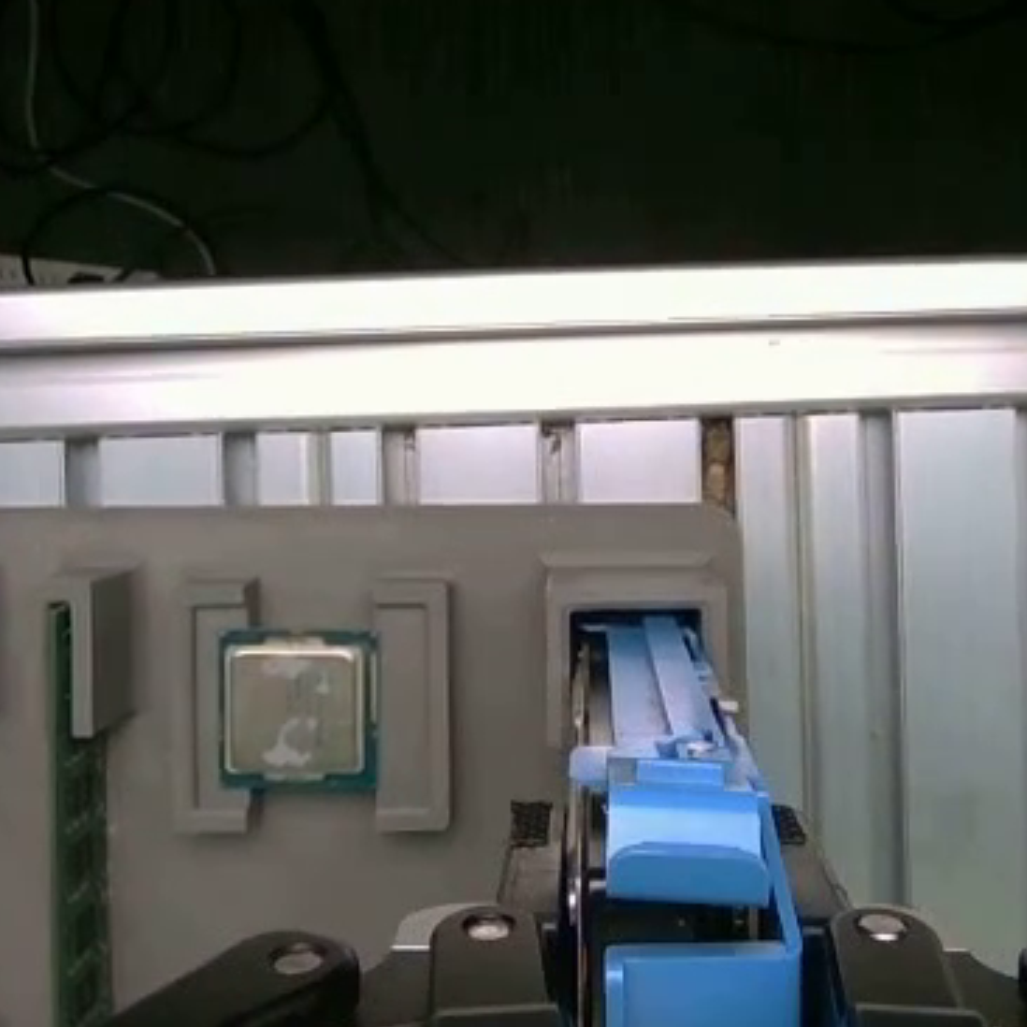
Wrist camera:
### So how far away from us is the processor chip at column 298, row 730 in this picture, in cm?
25.8 centimeters

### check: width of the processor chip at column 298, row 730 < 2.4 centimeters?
no

